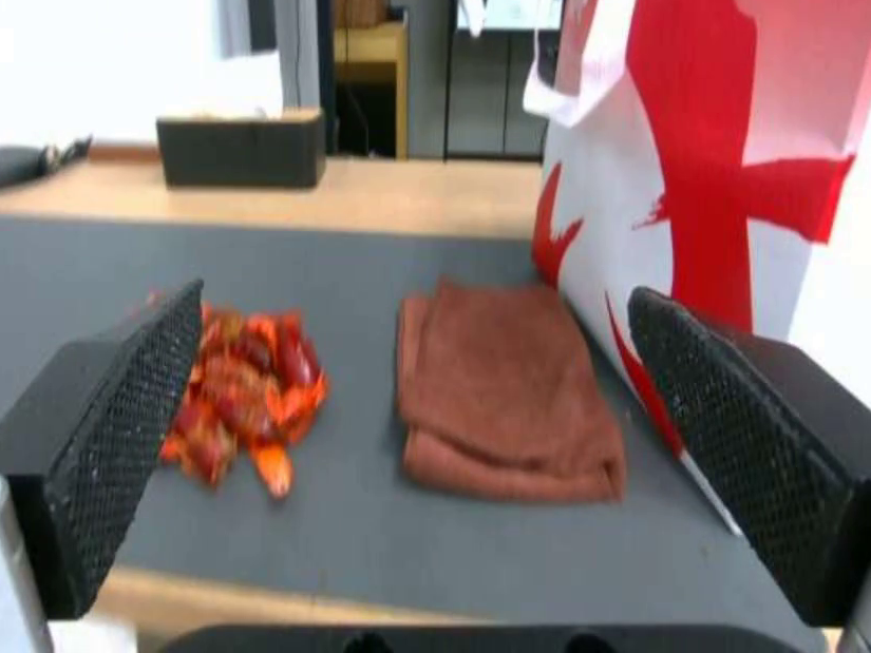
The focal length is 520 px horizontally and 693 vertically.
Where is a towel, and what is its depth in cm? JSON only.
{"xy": [507, 417], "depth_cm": 32.4}
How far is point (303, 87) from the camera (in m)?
1.224
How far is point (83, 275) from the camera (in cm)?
54.3
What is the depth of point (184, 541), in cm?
28.5
